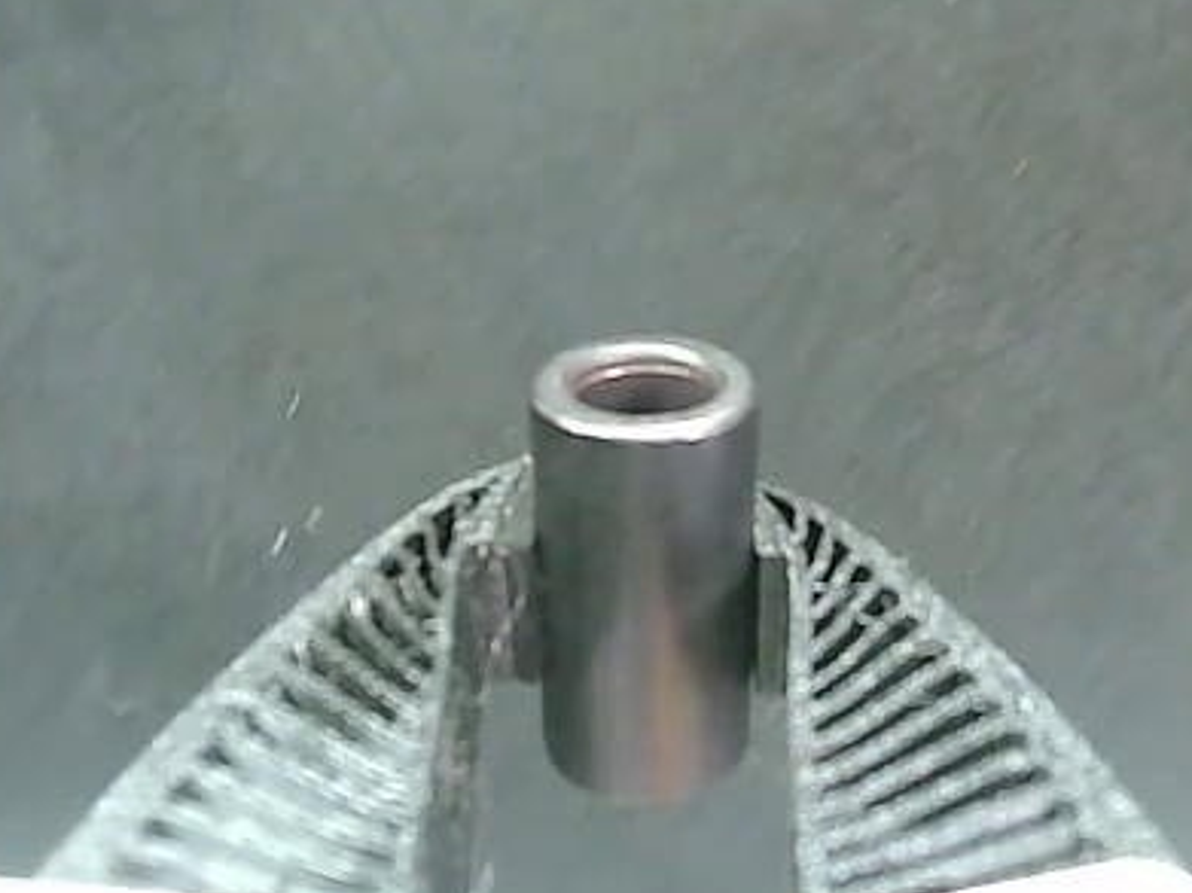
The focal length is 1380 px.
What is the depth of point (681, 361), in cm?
12.4
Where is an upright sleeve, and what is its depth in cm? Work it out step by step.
Pixel: (644, 489)
Endpoints: (625, 799), (650, 339)
Apparent span = sqrt((650 - 625)**2 + (799 - 339)**2) = 461 px
Real span ~ 4.1 cm
Distance = focal length * real span / apparent span = 1380 * 4.1 / 461 = 12.3 cm
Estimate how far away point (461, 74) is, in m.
0.232
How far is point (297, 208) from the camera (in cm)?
21.7
